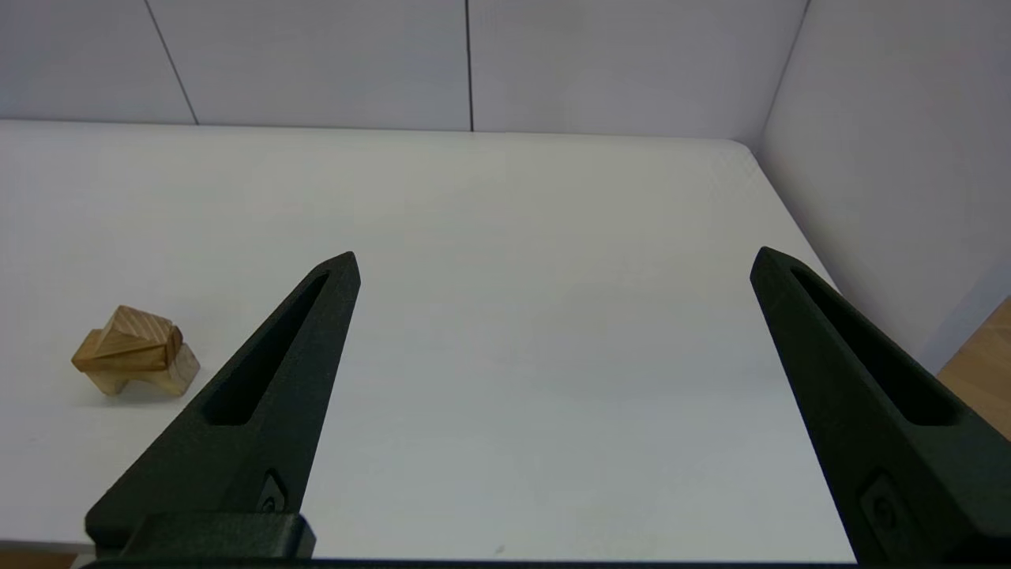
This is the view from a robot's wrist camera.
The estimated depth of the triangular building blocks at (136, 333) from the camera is 0.353 m.
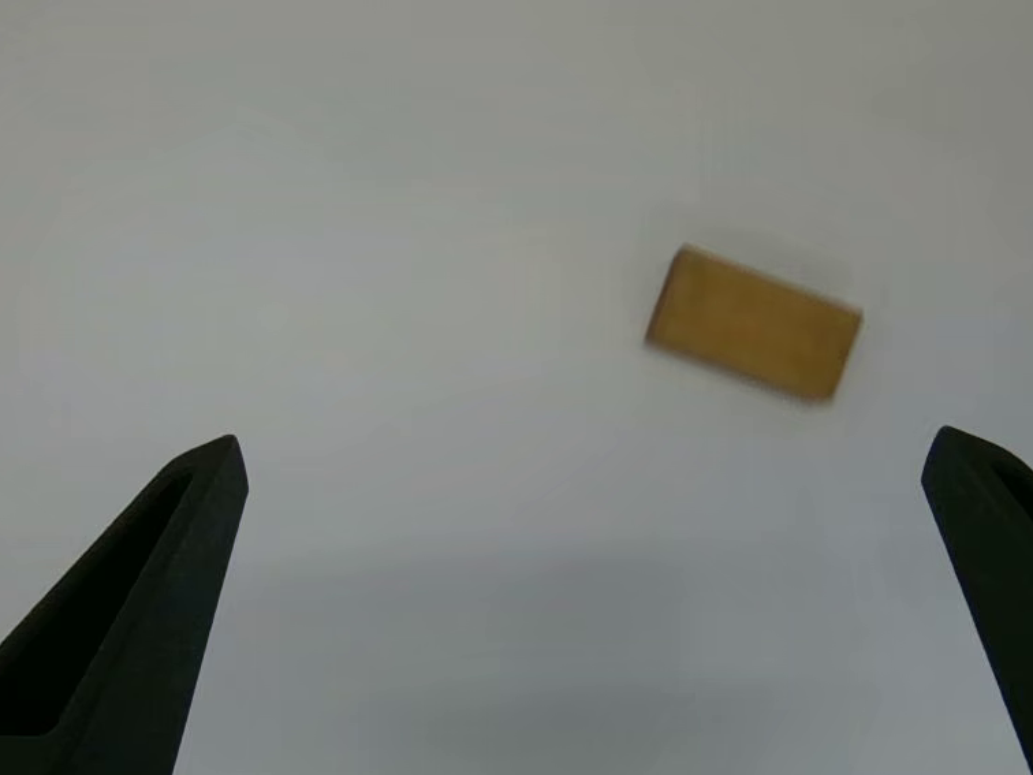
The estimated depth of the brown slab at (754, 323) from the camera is 0.302 m.
